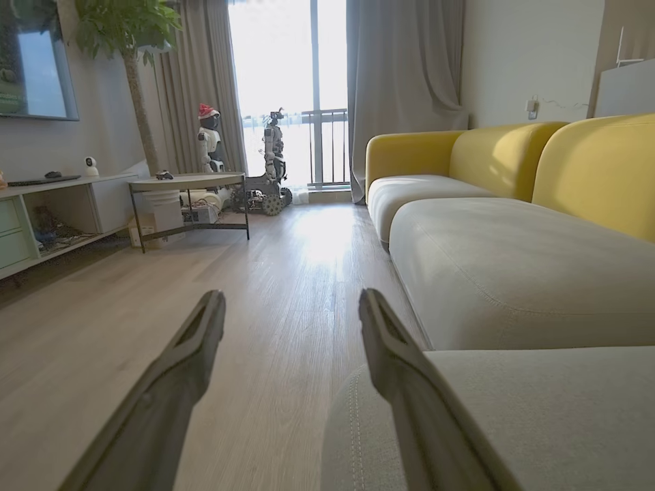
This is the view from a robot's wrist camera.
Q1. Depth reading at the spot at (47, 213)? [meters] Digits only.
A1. 1.91

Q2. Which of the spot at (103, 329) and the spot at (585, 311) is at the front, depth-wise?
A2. spot at (585, 311)

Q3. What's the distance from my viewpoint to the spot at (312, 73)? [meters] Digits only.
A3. 3.75

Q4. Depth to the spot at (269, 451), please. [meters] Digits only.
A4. 0.71

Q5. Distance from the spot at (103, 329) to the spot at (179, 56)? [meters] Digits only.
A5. 3.21

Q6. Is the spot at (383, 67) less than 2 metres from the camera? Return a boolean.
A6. False

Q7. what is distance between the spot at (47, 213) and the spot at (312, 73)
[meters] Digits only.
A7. 2.96

